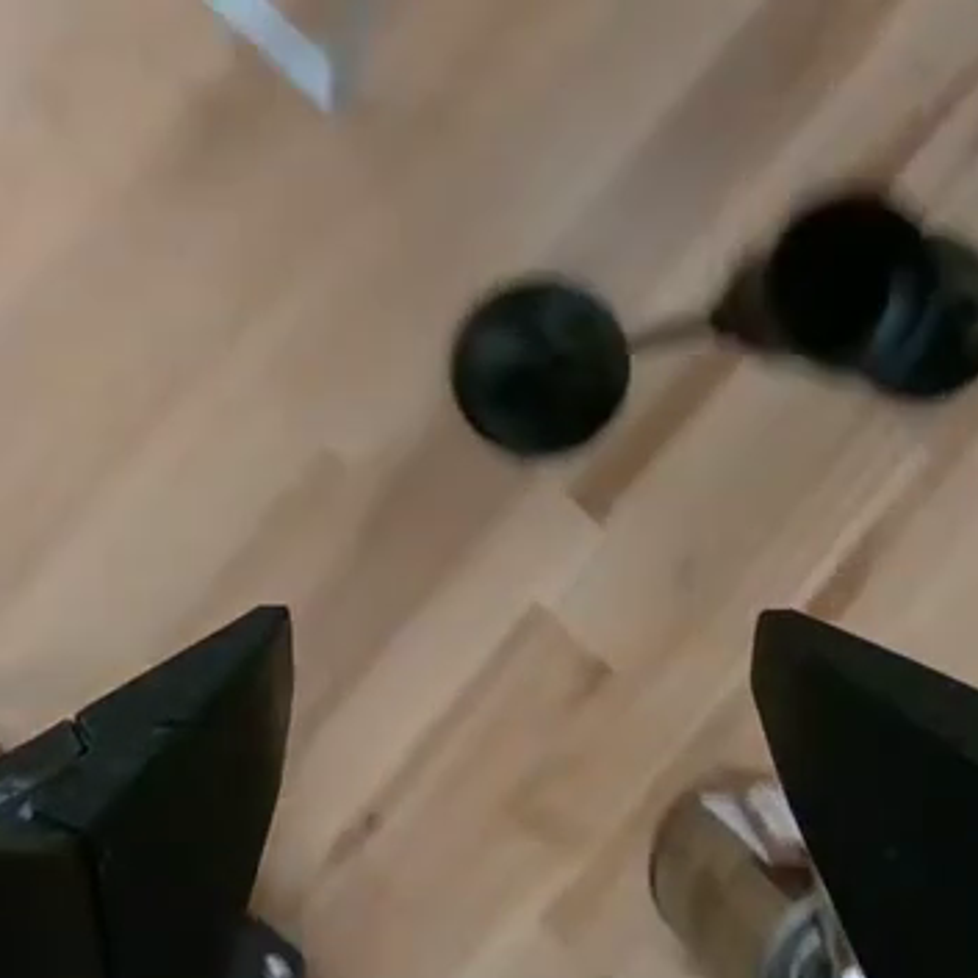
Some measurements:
> Let me know the depth of the black holders @ (538,367).
About 358 mm
